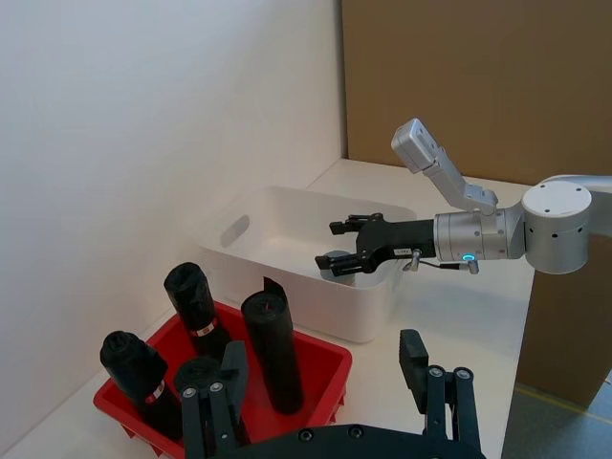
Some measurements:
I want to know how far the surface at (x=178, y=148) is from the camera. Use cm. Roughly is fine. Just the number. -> 56
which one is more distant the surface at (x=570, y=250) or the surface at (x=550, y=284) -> surface at (x=550, y=284)
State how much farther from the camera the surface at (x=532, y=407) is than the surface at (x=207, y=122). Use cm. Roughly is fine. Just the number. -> 52
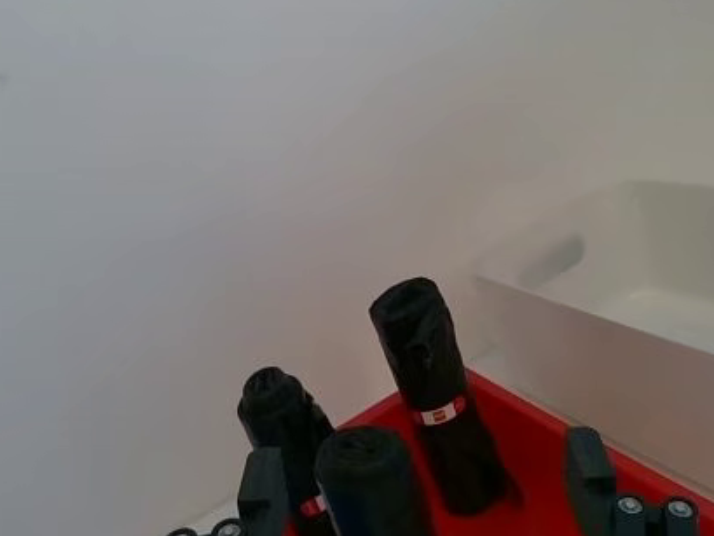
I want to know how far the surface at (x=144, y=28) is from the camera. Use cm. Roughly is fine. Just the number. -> 45
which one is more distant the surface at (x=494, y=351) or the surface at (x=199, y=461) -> surface at (x=494, y=351)
